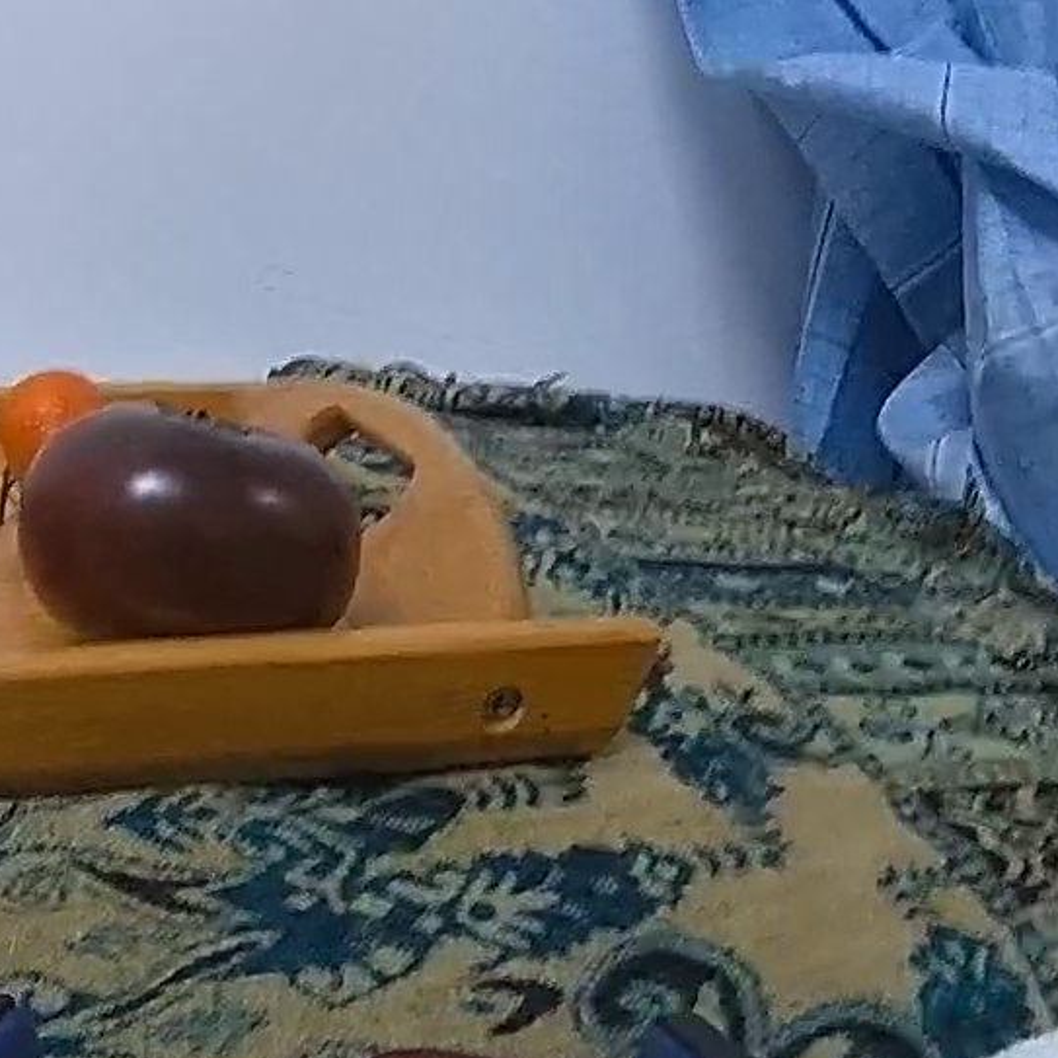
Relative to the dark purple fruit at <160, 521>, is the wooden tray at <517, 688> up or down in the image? down
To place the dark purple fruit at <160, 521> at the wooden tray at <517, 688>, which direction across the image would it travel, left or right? right
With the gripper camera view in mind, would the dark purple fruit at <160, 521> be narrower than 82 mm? Yes.
